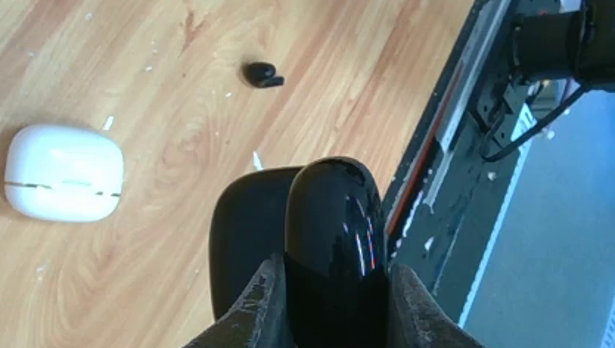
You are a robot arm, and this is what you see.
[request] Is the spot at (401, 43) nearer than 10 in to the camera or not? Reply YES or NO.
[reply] NO.
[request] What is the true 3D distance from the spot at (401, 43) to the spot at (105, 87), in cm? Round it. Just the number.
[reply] 25
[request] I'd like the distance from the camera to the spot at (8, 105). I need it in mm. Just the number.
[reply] 306
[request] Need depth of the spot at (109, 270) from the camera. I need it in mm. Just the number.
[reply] 343
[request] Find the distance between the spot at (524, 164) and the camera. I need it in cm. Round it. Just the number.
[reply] 65
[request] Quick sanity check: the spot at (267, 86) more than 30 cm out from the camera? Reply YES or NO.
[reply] YES.
